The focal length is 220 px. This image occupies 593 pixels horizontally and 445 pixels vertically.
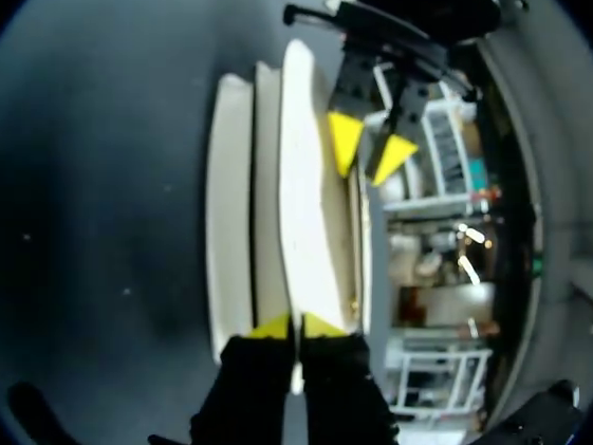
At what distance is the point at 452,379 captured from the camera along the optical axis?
227.7cm

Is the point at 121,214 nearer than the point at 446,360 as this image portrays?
Yes

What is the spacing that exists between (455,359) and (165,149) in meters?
3.845

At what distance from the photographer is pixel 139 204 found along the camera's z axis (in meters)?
0.089

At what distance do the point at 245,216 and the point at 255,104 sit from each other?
0.087 metres

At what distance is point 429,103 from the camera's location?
2.172 metres

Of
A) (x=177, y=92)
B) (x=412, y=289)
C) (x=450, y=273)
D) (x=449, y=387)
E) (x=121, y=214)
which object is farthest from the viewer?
(x=412, y=289)

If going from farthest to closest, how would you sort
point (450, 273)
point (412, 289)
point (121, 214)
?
point (412, 289) → point (450, 273) → point (121, 214)

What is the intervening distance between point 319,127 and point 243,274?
101 millimetres

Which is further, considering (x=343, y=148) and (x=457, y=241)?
(x=457, y=241)

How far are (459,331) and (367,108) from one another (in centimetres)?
366.7

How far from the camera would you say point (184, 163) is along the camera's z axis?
0.370 ft

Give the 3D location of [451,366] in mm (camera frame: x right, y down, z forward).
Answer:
(2335, 2125, 2243)

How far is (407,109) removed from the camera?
0.400 feet

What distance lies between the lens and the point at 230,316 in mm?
122

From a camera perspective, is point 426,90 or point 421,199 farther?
point 421,199

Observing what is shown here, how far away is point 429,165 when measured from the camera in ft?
8.583

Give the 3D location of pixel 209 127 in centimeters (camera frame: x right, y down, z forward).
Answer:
(-5.6, -6.2, 12.9)

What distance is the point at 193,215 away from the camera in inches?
4.57

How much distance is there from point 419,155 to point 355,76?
10.420 ft

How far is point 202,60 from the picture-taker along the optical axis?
0.122 meters

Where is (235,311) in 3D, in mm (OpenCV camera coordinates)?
(-37, 53, 124)

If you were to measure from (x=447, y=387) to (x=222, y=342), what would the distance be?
4.283 metres
